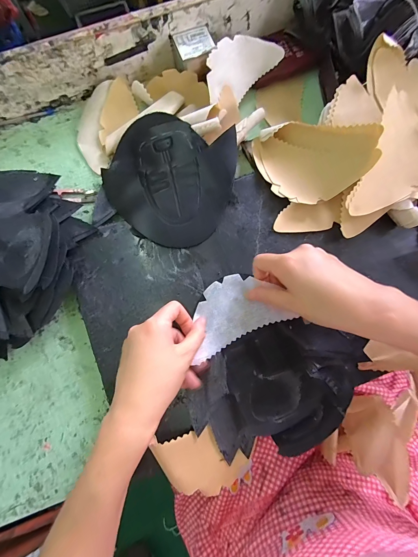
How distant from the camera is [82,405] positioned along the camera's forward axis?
328 millimetres

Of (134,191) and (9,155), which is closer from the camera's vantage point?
(134,191)

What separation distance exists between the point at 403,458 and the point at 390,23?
1.862 feet

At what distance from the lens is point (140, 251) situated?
1.113ft

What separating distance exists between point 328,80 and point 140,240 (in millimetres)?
367

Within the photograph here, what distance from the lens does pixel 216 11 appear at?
0.36 meters

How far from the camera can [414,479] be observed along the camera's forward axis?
0.39m

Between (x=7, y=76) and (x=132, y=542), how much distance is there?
133.5 cm

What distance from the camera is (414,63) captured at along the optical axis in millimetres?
351

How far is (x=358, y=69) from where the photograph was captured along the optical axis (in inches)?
14.09

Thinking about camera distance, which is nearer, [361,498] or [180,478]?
[180,478]

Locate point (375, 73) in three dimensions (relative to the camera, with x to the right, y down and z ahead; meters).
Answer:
(0.214, -0.263, 0.341)

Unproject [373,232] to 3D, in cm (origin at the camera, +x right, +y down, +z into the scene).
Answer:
(21.3, -6.0, 34.3)

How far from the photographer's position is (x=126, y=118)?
15.58 inches

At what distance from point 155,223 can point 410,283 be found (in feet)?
1.10

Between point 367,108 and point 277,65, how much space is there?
161mm

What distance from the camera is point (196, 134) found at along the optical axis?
356 mm

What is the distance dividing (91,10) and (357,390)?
6.346ft

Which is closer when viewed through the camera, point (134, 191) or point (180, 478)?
point (180, 478)

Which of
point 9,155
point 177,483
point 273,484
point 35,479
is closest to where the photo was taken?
point 177,483

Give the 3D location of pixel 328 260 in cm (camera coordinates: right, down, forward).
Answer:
(11.7, -1.7, 25.9)

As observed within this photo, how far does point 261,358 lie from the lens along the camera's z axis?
0.997 feet

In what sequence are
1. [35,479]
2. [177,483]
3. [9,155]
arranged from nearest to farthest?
[177,483] → [35,479] → [9,155]
